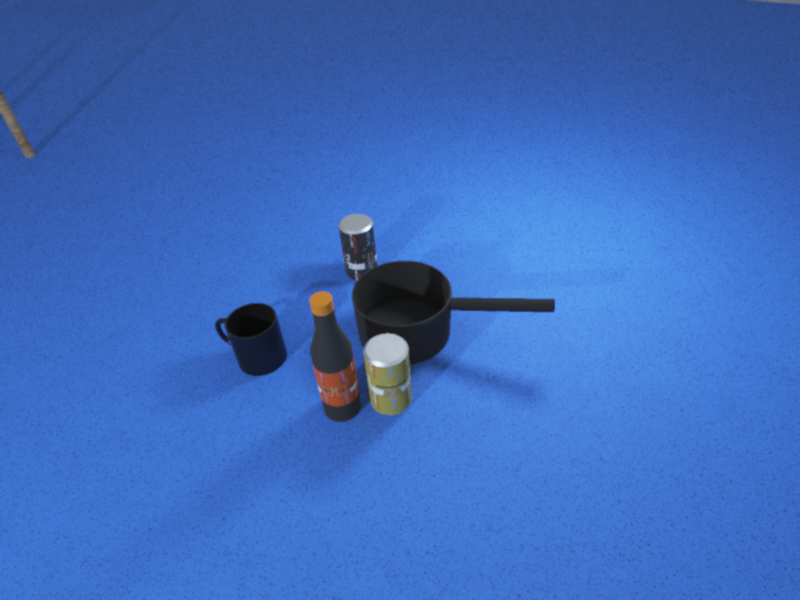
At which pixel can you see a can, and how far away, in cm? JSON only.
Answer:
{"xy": [357, 244], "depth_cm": 105.8}

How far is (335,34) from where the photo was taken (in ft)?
7.603

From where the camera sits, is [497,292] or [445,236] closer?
[497,292]

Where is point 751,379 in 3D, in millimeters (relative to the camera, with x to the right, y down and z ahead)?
(558, 126, 888)

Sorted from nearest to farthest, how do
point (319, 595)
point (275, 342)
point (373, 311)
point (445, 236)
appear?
point (319, 595) → point (275, 342) → point (373, 311) → point (445, 236)

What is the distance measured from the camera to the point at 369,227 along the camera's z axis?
1052 millimetres

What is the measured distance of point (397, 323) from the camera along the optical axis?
1.022 meters

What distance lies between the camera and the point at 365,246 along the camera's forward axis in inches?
41.99

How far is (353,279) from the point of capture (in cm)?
112.0

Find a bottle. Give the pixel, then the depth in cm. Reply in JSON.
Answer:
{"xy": [333, 362], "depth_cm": 78.0}

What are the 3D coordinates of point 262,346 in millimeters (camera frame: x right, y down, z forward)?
(-224, 76, 911)

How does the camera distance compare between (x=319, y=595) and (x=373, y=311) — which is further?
(x=373, y=311)

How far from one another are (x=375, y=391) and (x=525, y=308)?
0.268 m

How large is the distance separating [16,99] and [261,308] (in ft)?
5.488

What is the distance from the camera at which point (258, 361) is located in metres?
0.928

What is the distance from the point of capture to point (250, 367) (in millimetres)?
938

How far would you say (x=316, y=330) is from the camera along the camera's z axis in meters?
0.765

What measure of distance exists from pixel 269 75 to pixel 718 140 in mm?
1464

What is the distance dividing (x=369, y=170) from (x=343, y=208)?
0.184 m
